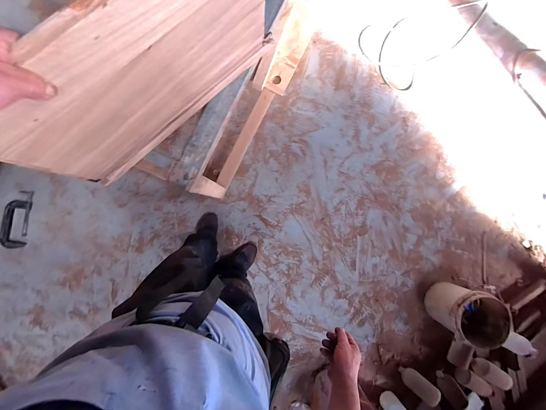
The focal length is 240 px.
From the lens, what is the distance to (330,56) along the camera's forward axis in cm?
131.3

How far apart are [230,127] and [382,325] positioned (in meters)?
1.324

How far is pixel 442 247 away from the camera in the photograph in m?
1.361

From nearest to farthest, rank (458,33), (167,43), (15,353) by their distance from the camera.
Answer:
(167,43)
(15,353)
(458,33)

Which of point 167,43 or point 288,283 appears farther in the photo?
point 288,283

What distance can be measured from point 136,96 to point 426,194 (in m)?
1.422

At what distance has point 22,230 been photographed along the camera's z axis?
1.171 metres

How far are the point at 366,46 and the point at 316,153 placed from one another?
0.626 metres

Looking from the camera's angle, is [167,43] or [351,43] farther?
[351,43]

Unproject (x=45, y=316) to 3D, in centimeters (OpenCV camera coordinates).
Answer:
(-109.8, 53.6, 118.0)

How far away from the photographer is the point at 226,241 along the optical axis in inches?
50.13

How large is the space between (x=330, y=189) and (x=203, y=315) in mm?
1056

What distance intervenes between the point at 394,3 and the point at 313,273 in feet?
4.931

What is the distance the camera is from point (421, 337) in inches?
52.55

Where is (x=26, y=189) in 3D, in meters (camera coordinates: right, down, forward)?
(-1.208, -0.074, 1.202)

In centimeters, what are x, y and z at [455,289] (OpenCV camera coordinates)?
(91.0, 42.1, 121.9)

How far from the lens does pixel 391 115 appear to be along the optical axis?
1.309m

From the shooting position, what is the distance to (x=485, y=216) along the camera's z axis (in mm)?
1326

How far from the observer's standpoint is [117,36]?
298mm

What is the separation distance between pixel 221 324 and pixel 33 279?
1.392 m

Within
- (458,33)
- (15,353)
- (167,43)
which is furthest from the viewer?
(458,33)

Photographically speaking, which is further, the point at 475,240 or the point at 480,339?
the point at 475,240

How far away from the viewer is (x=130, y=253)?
1.230m
